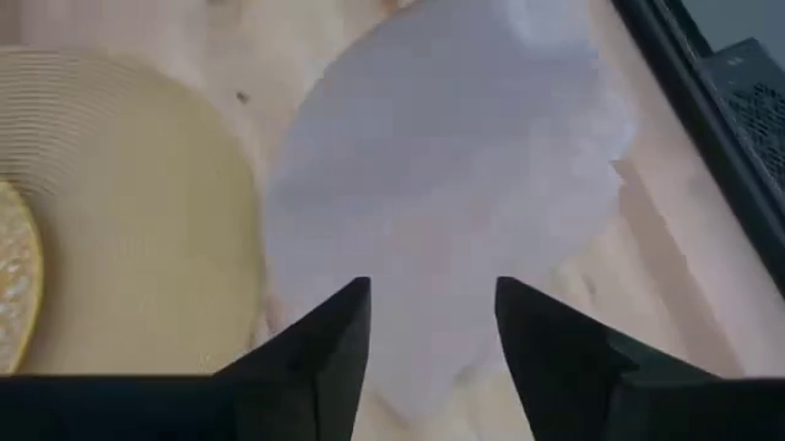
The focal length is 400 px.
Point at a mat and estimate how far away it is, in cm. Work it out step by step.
Position in the image: (123, 210)
Endpoints: (33, 210), (255, 210)
Size in the image = 255 - 33 = 222 px
Real size ≈ 16.2 cm
Depth = focal length × real size / size in the image = 400 × 16.2 / 222 = 29.2 cm
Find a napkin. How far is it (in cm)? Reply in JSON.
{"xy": [428, 184], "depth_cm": 28.9}
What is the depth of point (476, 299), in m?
0.269
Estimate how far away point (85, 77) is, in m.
0.314
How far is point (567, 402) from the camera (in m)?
0.071
